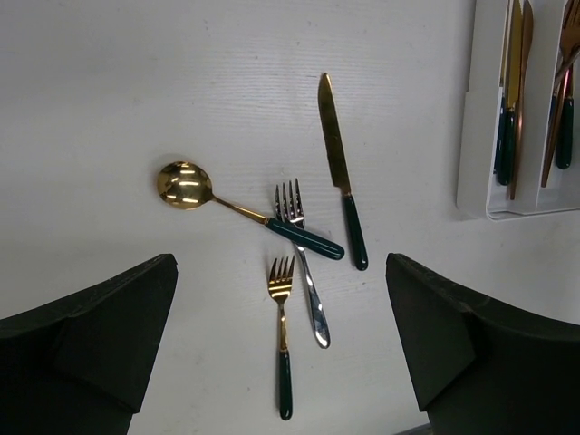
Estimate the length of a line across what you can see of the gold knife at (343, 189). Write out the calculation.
Real span ≈ 19.1 cm
Opposite edges: (320, 79), (360, 270)
Span in the image = √((360 - 320)² + (270 - 79)²) = 195 px
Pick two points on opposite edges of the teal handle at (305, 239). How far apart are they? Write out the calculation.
Real span ≈ 8.1 cm
Opposite edges: (266, 222), (342, 255)
Span in the image = √((342 - 266)² + (255 - 222)²) = 83 px
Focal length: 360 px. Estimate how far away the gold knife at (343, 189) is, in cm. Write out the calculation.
Depth = focal length × real span / span in the image = 360 × 19.1 / 195 = 35.3 cm
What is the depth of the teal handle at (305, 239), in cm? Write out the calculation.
Depth = focal length × real span / span in the image = 360 × 8.1 / 83 = 35.1 cm
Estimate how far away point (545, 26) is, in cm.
37.1
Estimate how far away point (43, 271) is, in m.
0.280
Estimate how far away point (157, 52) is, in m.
0.273
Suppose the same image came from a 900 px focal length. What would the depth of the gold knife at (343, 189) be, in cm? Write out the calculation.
Depth = focal length × real span / span in the image = 900 × 19.1 / 195 = 88.2 cm
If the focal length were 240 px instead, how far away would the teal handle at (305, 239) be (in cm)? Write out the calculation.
Depth = focal length × real span / span in the image = 240 × 8.1 / 83 = 23.4 cm
